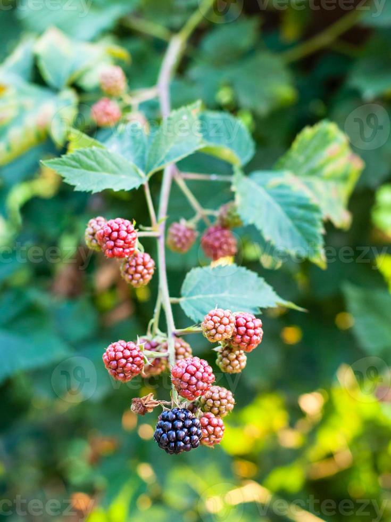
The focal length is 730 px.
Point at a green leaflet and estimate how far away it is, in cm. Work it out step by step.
Pixel: (226, 292)
Endpoints: (181, 290), (299, 309)
Apparent size = √((299 - 181)² + (309 - 290)²) = 120 px
Actual size ≈ 4.8 cm
Depth = focal length × actual size / apparent size = 730 × 4.8 / 120 = 29.2 cm
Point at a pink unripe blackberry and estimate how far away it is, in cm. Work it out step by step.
Pixel: (192, 377)
Endpoints: (176, 390), (208, 364)
Apparent size = √((208 - 176)² + (390 - 364)²) = 41 px
Actual size ≈ 1.4 cm
Depth = focal length × actual size / apparent size = 730 × 1.4 / 41 = 24.9 cm
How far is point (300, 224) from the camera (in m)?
0.34
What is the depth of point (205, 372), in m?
0.25
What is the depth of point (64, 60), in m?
0.43
